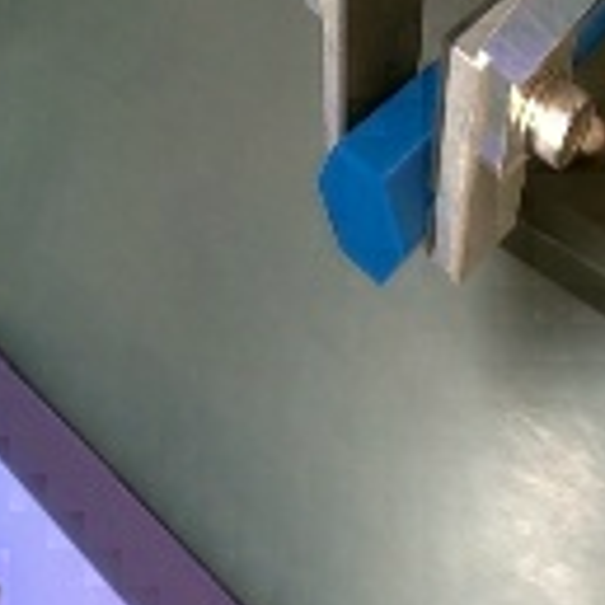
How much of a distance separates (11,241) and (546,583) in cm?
24.6

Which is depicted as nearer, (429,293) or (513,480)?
(513,480)

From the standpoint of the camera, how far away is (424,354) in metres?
0.23

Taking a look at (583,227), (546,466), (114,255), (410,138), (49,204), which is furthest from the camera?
(49,204)

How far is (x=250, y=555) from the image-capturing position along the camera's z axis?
25.0cm

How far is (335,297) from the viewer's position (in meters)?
0.25

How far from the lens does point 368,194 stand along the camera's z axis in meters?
0.14

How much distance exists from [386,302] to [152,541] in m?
0.10

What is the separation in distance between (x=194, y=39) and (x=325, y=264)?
0.10 meters

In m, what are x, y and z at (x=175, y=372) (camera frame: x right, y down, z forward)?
(-0.046, 0.020, 0.278)

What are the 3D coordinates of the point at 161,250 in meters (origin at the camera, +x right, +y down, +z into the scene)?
(-0.054, -0.015, 0.290)

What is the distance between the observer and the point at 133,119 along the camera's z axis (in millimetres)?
309

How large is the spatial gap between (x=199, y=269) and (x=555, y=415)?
137mm

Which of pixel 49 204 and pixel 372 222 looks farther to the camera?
pixel 49 204

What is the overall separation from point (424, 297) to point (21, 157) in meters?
0.20

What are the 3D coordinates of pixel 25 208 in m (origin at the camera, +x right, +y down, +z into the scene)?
(-0.119, -0.030, 0.330)

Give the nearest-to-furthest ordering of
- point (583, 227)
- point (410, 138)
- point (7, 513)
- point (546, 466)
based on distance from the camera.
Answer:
point (410, 138), point (583, 227), point (546, 466), point (7, 513)

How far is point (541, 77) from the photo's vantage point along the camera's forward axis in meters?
0.11

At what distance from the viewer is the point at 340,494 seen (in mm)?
239

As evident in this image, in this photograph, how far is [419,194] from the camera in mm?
144

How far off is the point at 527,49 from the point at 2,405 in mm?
222

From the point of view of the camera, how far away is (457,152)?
12.4cm

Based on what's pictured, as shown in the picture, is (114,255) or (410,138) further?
(114,255)
